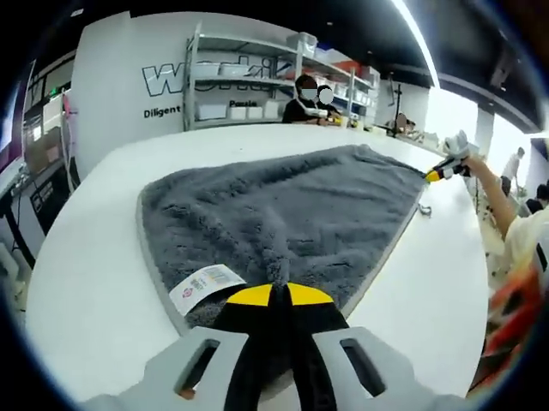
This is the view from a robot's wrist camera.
<question>Quick one: point 381,99 nearer the lens than point 304,111?</question>
<answer>no</answer>
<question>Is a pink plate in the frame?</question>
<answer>no</answer>
<question>How far does point 141,306 sit from point 351,252?</question>
<answer>Around 183 mm.</answer>
<question>distance camera the grey towel at 292,209</question>
<answer>215 mm or so.</answer>
<question>Check whether the camera can see a white care label.</question>
<answer>yes</answer>
